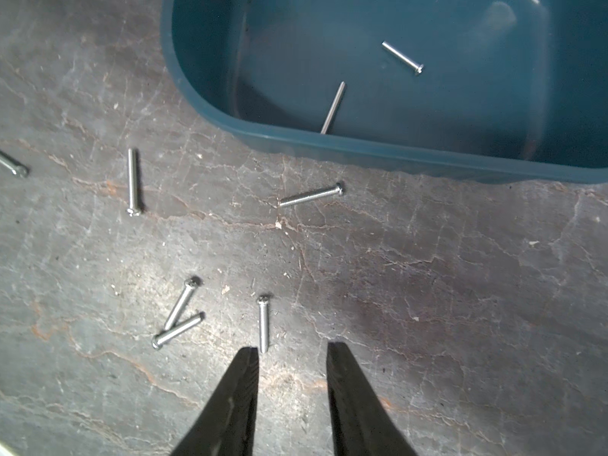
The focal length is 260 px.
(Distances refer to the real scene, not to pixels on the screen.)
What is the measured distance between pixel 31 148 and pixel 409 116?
27.2cm

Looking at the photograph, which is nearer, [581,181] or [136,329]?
[581,181]

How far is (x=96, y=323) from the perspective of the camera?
17.0 cm

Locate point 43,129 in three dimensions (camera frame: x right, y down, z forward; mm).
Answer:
(-189, -66, 174)

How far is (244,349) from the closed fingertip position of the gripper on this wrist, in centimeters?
2.1

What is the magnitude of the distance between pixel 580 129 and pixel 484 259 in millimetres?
88

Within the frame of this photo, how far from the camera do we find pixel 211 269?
0.175 m

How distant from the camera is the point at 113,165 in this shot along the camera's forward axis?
17.5 cm

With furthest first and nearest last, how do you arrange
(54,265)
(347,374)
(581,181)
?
(54,265), (581,181), (347,374)

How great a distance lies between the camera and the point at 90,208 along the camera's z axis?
17.3 cm

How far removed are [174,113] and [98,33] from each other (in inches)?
3.24

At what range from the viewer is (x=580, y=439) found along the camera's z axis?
0.595 feet

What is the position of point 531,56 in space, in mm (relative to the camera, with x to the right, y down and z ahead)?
(163, -115, 187)

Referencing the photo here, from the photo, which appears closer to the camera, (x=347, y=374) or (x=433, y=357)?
(x=347, y=374)

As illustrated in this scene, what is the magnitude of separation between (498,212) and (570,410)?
0.430 feet

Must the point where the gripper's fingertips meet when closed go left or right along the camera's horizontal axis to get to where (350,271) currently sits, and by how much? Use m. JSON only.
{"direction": "right", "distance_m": 0.035}

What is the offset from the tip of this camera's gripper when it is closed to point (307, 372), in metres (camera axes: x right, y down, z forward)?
(0.006, 0.043, 0.079)

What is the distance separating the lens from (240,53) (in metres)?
0.178

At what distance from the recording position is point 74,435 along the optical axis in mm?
167

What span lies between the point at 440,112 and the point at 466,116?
19 millimetres

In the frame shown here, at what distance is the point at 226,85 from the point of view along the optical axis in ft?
0.560

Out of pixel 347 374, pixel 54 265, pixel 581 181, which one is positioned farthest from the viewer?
pixel 54 265

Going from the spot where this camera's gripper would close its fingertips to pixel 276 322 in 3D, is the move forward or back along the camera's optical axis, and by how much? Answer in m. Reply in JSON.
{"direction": "forward", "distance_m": 0.079}

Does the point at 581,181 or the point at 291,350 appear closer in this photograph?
the point at 581,181

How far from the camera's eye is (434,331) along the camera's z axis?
180 mm

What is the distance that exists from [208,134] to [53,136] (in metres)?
0.112

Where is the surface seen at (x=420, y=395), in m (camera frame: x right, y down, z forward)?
(0.078, 0.105, 0.178)
